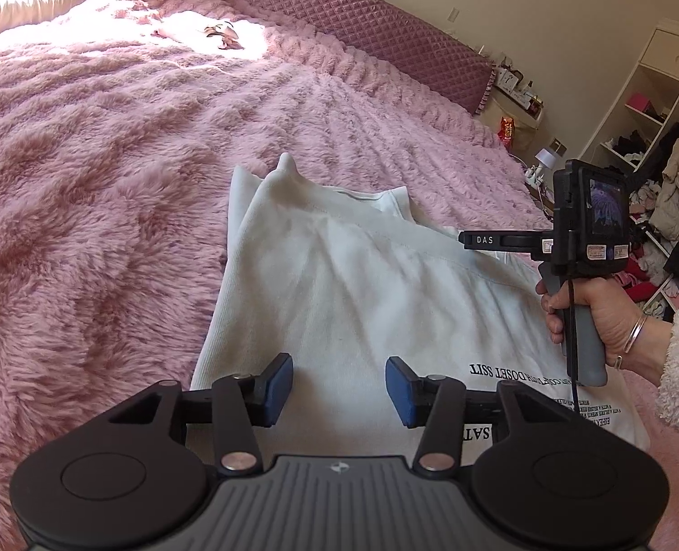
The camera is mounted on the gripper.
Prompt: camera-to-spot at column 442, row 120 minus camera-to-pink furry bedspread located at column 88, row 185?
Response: approximately 1.177 meters

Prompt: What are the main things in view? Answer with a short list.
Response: bed, white top, two grippers, hand, headboard, nightstand, shelves

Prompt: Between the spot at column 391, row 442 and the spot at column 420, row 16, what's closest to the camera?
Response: the spot at column 391, row 442

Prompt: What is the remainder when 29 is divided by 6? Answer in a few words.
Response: 5

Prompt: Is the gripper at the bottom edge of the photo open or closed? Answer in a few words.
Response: open

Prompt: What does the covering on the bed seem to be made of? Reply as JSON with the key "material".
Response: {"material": "fluffy faux fur"}

